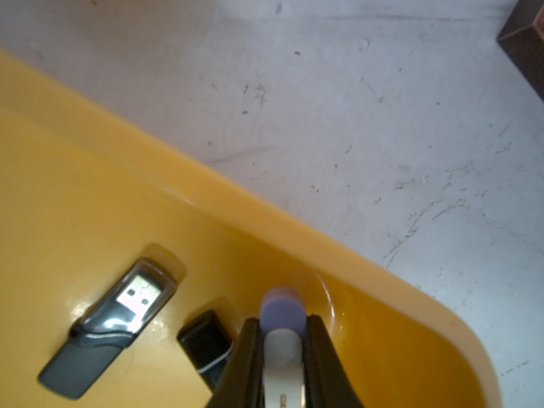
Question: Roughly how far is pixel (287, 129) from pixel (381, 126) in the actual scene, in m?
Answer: approx 0.049 m

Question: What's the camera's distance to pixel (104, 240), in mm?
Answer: Somewhere near 92 mm.

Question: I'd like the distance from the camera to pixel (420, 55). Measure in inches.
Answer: That's 4.3 in.

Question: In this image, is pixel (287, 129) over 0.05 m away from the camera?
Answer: yes

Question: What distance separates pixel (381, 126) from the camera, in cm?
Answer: The depth is 11.2 cm.

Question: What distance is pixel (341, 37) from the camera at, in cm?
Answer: Maybe 10.2 cm.

